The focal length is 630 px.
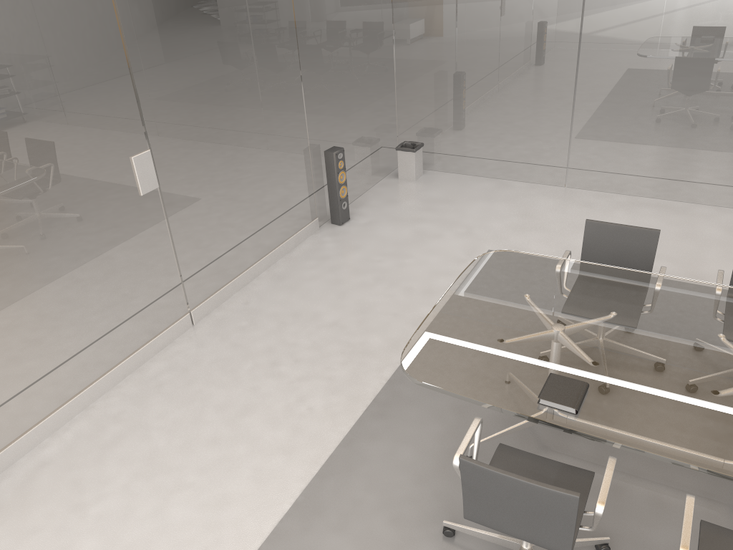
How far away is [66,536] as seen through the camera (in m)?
3.06

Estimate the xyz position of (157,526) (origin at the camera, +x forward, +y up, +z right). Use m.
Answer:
(3.07, -1.21, -1.01)

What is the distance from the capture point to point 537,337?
117 inches

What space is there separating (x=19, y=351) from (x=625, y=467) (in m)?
3.22

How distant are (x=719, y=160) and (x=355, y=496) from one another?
4.49 meters

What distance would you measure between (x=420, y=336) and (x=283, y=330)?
165cm

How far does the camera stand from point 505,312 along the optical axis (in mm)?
3184

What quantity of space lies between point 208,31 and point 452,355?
2.75 m

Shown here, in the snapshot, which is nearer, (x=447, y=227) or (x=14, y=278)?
(x=14, y=278)

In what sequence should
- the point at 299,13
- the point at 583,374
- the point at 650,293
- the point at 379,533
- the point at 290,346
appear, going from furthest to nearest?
the point at 299,13 → the point at 290,346 → the point at 650,293 → the point at 379,533 → the point at 583,374

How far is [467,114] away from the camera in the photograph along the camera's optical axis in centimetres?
648

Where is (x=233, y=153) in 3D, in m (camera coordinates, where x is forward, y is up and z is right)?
(4.63, 0.88, -0.97)

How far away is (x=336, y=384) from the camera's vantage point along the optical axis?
3913mm

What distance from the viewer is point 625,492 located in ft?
10.0

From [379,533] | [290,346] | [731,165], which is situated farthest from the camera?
[731,165]

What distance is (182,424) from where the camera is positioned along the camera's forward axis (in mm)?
3686

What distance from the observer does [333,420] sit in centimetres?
363

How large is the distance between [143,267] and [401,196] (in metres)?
3.03

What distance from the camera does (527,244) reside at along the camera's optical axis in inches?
210

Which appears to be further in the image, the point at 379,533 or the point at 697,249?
the point at 697,249

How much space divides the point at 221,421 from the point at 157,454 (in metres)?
0.39

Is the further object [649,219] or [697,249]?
[649,219]

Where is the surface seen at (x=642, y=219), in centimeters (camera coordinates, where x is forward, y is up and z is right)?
(561, 49, 244)
